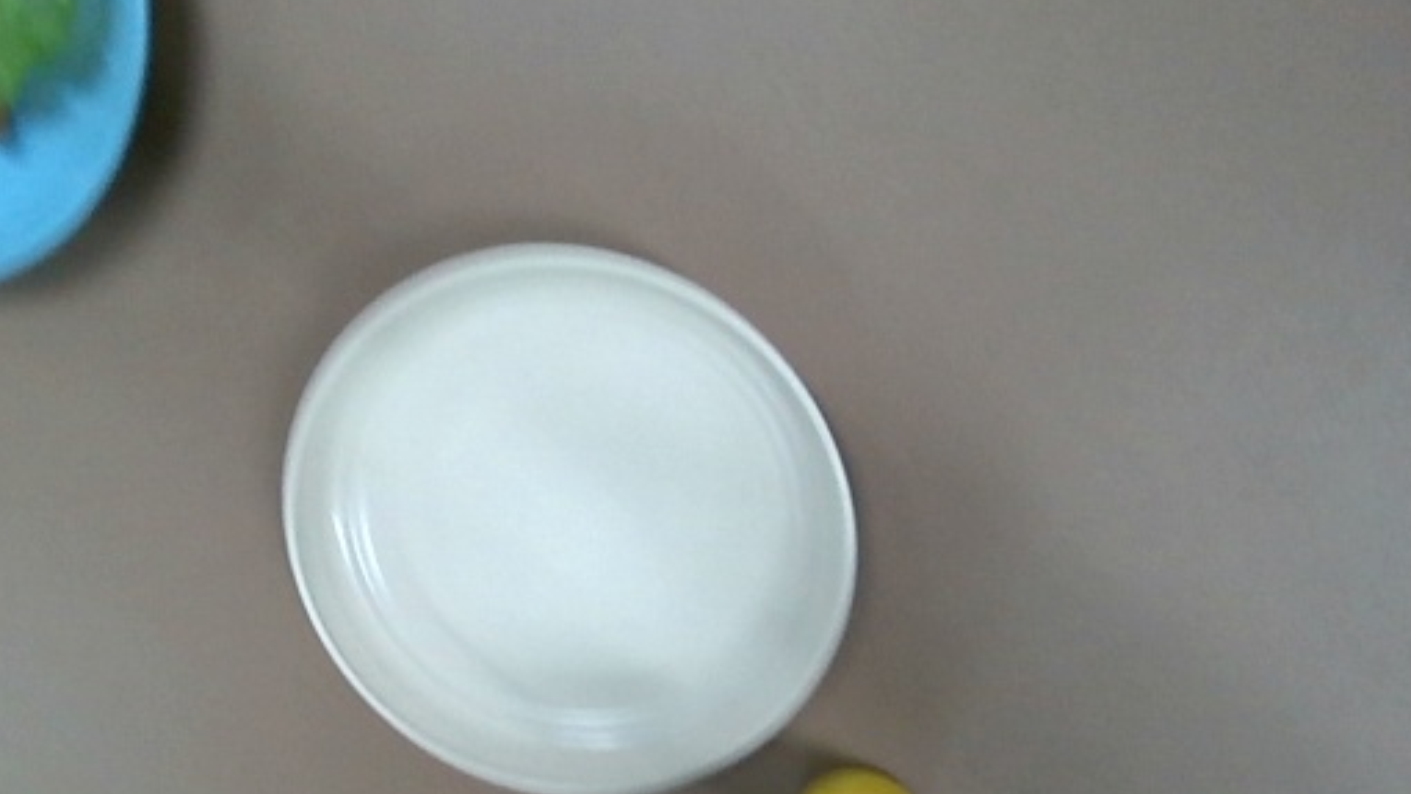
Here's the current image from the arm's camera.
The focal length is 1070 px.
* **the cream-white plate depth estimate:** 389 mm
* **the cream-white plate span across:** 197 mm
